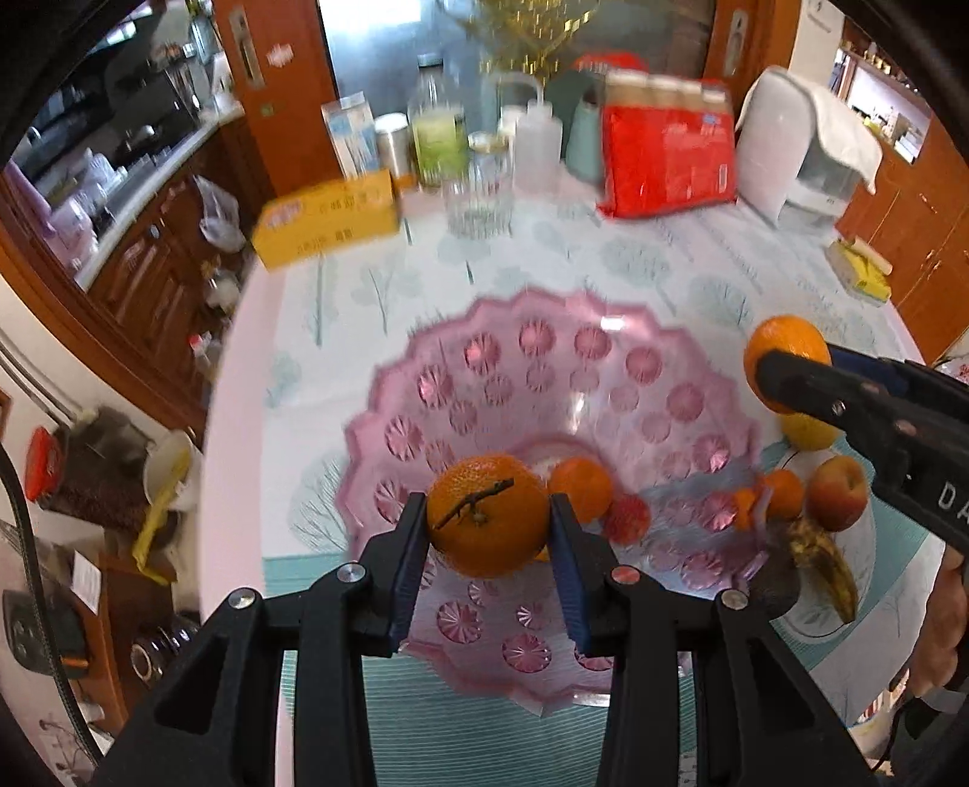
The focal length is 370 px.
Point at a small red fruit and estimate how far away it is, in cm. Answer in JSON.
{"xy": [627, 520], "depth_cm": 22.3}
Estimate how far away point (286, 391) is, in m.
0.315
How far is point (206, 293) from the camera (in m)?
1.135
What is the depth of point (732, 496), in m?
0.208
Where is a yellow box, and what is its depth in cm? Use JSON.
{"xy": [324, 217], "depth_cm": 36.9}
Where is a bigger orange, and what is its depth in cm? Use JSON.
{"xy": [492, 539], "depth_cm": 10.1}
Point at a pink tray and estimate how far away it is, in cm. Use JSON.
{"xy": [543, 378], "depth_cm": 28.5}
